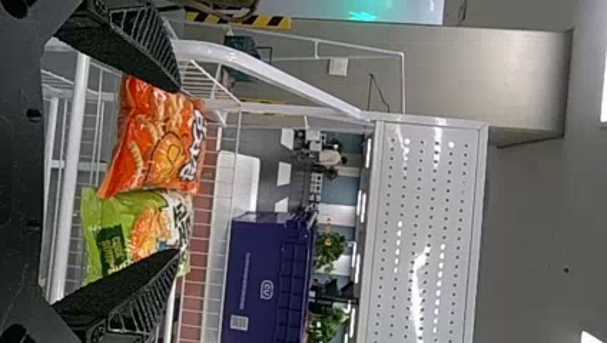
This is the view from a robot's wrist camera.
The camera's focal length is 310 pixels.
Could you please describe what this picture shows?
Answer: A sideways view from a gripper shows two colourful snack bags by a white wire rack, with a dark blue crate, some plants and a white perforated panel beyond.
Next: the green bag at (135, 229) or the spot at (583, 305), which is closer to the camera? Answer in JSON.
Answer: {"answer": "green bag at (135, 229)"}
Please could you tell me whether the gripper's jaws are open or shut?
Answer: Open
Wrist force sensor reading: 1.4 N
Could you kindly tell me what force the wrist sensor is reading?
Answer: 1.4 N
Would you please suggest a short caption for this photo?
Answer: Gripper facing snack bags on a rack
